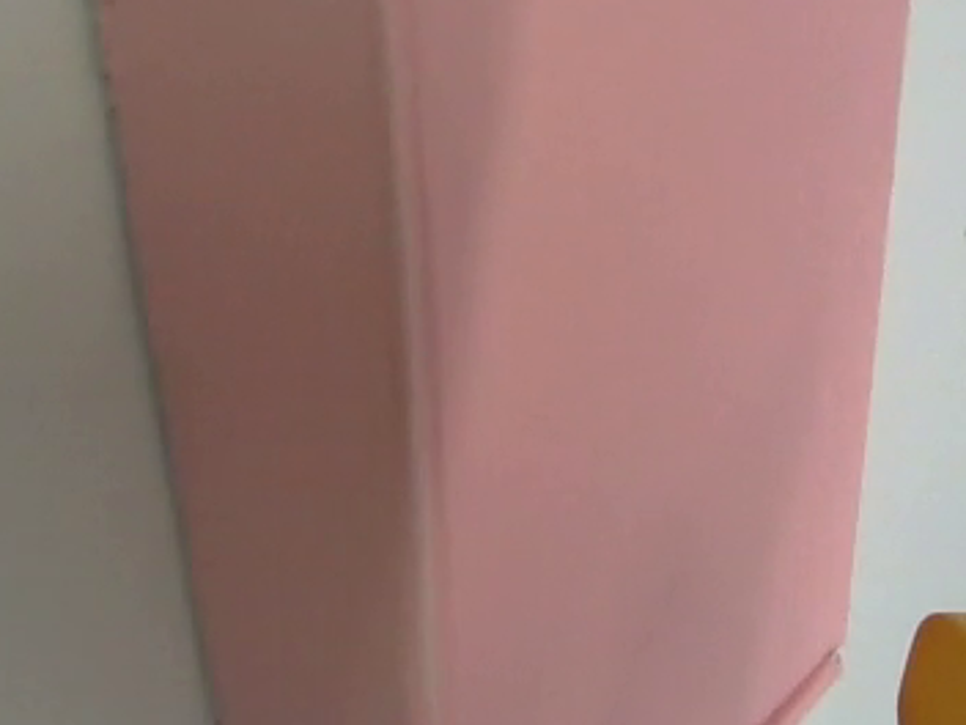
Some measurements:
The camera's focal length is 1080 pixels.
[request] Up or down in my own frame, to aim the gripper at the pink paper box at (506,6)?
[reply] Up
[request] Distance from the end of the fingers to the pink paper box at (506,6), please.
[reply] Roughly 5.8 centimetres
